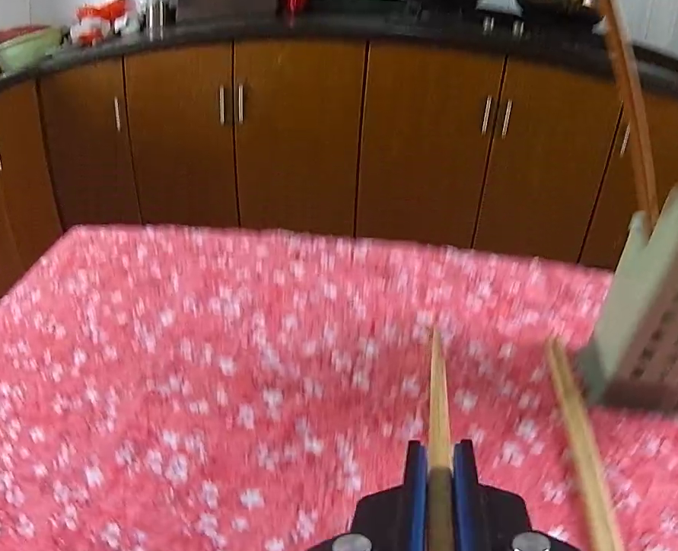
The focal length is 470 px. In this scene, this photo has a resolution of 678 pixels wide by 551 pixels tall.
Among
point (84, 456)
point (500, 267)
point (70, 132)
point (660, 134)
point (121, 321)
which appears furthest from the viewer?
point (70, 132)

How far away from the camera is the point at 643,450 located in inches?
8.28

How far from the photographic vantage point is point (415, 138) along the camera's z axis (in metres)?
1.296

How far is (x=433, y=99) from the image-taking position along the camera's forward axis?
4.024 ft

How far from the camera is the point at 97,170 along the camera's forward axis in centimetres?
144.8

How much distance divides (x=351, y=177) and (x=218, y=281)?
1087 millimetres

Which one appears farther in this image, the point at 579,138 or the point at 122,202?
the point at 122,202

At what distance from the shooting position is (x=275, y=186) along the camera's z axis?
143.1 cm

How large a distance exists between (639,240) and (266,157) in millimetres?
1273

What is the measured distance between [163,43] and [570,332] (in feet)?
4.478

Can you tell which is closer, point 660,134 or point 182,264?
point 182,264

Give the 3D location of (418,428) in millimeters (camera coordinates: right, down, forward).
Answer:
(41, 81, 235)

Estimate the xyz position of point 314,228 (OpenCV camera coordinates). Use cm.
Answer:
(-8.0, -15.0, 149.9)

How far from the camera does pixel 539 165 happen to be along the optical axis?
1283 mm

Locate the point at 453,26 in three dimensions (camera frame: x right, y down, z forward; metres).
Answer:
(0.298, -0.755, 1.230)

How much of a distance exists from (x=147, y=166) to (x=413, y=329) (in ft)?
4.519

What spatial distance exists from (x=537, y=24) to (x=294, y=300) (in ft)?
4.637

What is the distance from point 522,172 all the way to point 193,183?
3.337 ft

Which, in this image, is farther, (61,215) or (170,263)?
(61,215)

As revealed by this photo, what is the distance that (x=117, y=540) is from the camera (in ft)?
0.579

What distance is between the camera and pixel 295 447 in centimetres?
22.6

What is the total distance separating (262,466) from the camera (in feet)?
0.706

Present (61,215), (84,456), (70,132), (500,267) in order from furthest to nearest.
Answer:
(61,215), (70,132), (500,267), (84,456)
